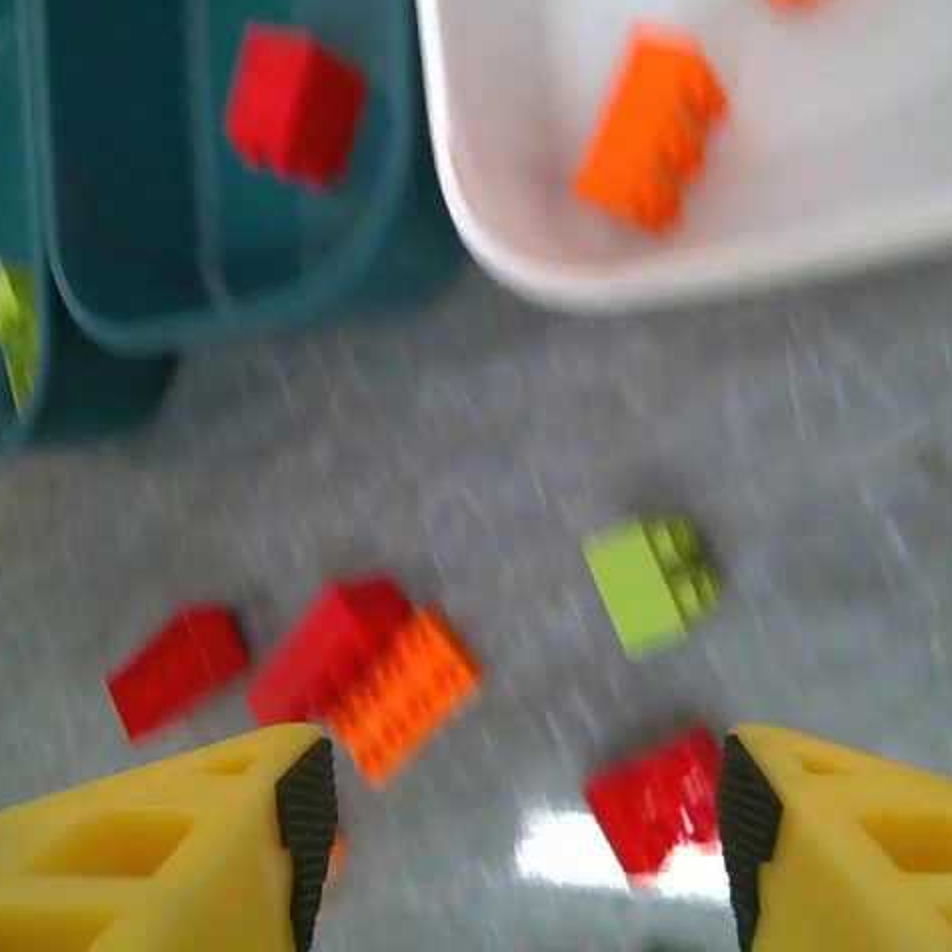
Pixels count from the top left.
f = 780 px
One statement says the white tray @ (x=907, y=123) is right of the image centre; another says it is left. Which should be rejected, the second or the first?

the second

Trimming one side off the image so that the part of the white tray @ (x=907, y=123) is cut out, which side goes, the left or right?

right

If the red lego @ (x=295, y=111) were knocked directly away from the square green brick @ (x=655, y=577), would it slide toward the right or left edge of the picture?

left

